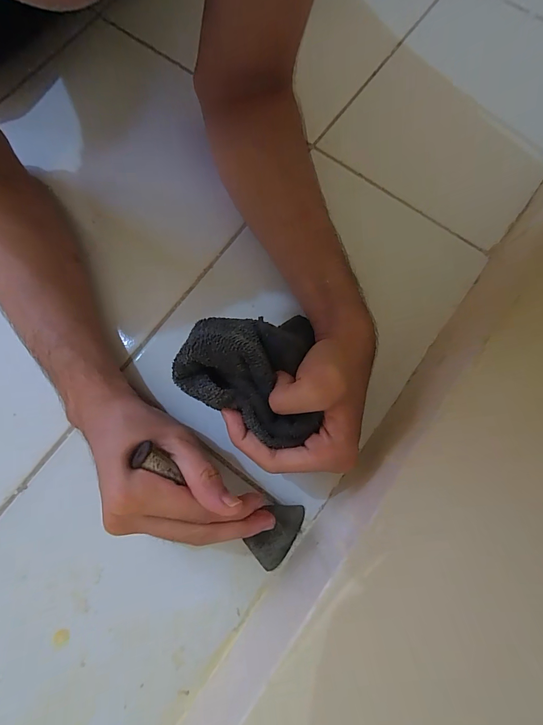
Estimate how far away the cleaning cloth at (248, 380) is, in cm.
22.8
